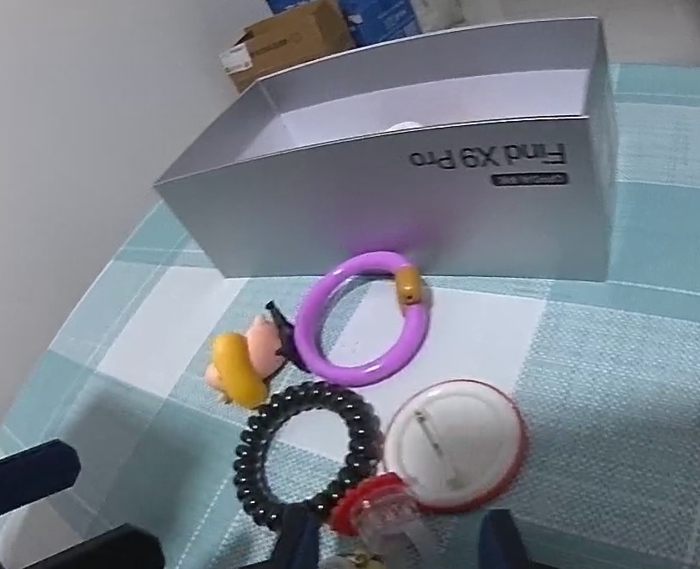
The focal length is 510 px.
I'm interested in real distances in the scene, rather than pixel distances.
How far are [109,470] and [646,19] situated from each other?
1.71 metres

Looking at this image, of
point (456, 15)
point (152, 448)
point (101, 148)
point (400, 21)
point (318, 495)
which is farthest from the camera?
point (456, 15)

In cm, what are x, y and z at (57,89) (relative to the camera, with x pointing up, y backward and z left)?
(42.7, -88.4, 59.7)

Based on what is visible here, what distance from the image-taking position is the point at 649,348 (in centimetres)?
13.4

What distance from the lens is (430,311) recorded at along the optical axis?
181 mm

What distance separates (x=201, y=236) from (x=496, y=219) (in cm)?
13.9

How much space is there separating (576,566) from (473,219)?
0.11 metres

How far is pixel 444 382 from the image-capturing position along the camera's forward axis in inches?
6.02

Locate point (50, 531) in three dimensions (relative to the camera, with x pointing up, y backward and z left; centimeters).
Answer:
(-10.4, -18.8, 14.2)

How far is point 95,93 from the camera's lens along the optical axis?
952 mm

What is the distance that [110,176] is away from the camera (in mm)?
1017

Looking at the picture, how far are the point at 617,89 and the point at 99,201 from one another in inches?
40.20

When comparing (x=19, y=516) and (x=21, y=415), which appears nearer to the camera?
(x=19, y=516)

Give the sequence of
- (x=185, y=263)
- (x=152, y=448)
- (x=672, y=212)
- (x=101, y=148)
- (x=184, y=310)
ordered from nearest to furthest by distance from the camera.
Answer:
(x=672, y=212)
(x=152, y=448)
(x=184, y=310)
(x=185, y=263)
(x=101, y=148)

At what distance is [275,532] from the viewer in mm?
143

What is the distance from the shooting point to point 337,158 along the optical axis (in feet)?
0.55

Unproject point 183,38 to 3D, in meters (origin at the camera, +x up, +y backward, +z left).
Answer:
(0.603, -1.094, 0.401)

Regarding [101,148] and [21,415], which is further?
[101,148]

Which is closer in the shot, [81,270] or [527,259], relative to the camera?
[527,259]

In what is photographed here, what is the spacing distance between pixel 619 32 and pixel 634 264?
1.47m

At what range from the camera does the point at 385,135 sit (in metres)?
0.15

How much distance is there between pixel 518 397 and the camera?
0.14 m

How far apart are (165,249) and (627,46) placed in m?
1.35
